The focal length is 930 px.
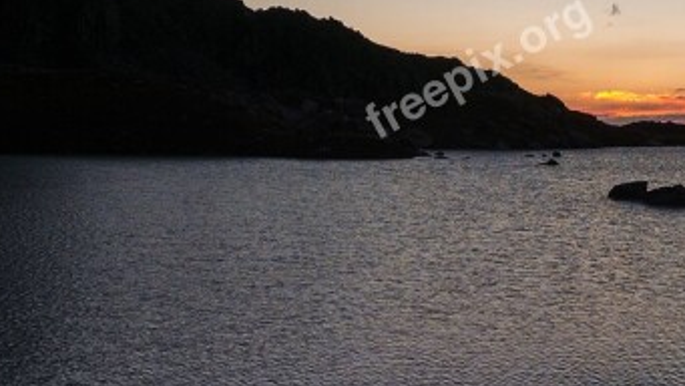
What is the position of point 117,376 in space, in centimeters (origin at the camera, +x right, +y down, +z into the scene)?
(-893, 750, 4148)

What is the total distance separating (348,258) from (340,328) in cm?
2870

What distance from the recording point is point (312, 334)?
4916 centimetres

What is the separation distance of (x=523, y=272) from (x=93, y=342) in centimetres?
3441

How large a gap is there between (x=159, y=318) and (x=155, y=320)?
0.59m

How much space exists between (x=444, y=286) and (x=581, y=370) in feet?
79.3

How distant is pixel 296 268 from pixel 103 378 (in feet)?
108

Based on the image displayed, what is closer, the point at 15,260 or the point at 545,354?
the point at 545,354

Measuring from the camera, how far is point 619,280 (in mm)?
66789

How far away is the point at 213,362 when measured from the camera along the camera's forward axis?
4346 cm

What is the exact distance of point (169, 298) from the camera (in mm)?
60111

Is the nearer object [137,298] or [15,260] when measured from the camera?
[137,298]

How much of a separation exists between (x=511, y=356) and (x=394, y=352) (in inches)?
215

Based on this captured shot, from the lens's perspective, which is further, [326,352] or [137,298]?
[137,298]

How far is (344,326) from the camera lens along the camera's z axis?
51.0 meters

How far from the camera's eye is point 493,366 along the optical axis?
41.8 m

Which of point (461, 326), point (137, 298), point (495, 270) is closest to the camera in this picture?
point (461, 326)

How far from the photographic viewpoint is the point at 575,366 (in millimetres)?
41517

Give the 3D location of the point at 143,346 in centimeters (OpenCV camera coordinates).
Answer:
(-900, 716, 4706)

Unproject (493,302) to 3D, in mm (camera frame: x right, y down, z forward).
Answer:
(9413, 6901, 58129)

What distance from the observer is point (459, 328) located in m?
50.2

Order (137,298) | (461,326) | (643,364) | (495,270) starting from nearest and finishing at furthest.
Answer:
1. (643,364)
2. (461,326)
3. (137,298)
4. (495,270)

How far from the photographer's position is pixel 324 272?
2804 inches
